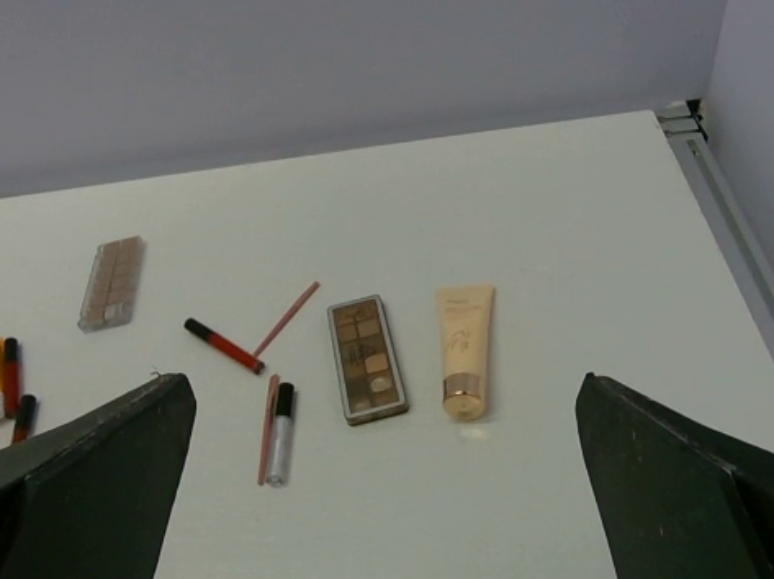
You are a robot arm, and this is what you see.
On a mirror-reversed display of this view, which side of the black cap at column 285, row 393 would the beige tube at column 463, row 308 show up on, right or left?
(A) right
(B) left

B

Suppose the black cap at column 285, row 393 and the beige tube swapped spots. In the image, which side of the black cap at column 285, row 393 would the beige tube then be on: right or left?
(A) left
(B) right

A

